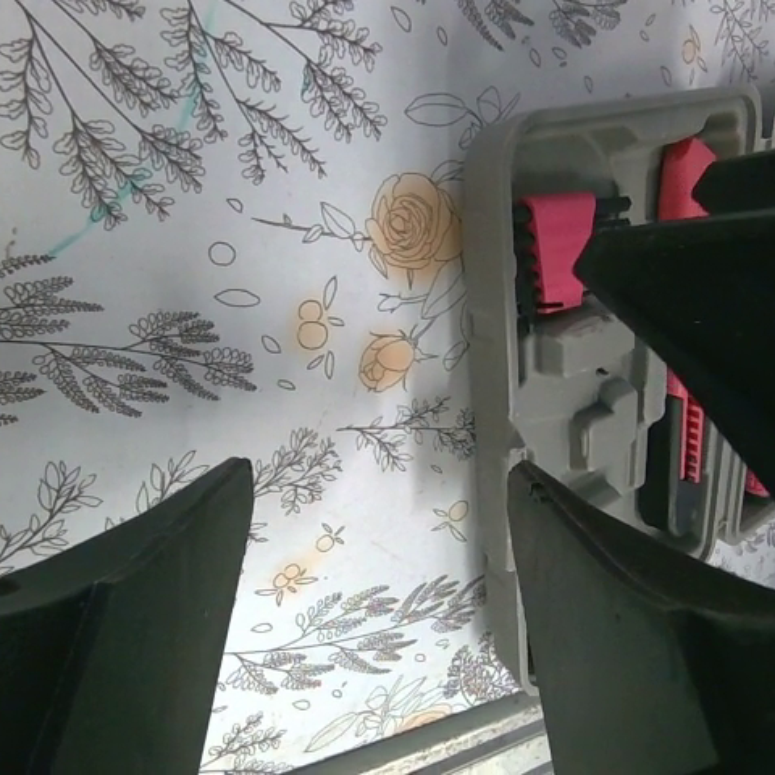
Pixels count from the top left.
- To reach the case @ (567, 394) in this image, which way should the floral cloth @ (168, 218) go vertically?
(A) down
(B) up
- A
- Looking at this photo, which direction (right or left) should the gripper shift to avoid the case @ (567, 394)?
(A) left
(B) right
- A
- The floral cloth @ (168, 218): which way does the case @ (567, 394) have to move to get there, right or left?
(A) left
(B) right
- A
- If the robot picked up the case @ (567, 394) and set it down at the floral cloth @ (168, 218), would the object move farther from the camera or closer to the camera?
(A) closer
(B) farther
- A
